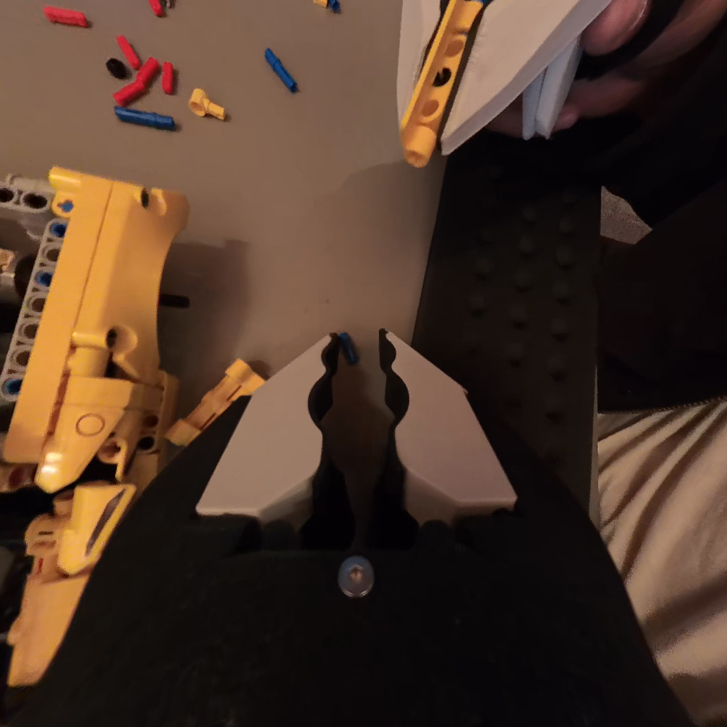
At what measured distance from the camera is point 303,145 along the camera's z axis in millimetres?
171

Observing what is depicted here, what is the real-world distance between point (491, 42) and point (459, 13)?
13 millimetres

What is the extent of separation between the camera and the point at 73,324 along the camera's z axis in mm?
87

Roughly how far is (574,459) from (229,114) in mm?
250

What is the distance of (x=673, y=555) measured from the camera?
5.88 inches

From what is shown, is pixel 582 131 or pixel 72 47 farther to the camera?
pixel 582 131

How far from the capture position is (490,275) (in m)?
0.165

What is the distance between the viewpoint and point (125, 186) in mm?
97

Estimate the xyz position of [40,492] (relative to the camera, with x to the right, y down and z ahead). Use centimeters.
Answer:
(-9.7, 3.9, 9.2)

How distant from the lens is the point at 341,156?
0.578ft

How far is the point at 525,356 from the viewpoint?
6.17 inches

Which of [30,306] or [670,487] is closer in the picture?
[30,306]

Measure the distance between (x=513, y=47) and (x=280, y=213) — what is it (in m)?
0.117

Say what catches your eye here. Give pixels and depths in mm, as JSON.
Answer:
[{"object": "table", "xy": [314, 220], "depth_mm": 165}, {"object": "yellow car", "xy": [94, 314], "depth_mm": 88}]

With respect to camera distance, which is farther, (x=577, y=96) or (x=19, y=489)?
(x=577, y=96)

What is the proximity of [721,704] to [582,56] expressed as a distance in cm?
25.5

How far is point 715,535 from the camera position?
140 millimetres

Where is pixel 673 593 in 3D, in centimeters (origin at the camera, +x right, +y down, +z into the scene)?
(14.8, 11.0, 14.6)
